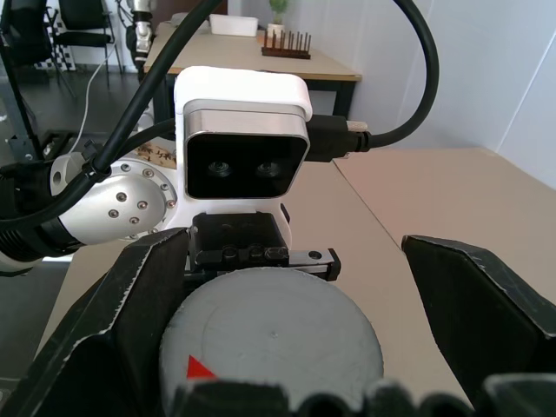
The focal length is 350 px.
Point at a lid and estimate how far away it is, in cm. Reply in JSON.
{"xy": [271, 343], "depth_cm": 7.6}
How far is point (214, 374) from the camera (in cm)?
7.0
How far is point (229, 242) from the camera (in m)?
0.137
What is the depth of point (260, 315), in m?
0.082
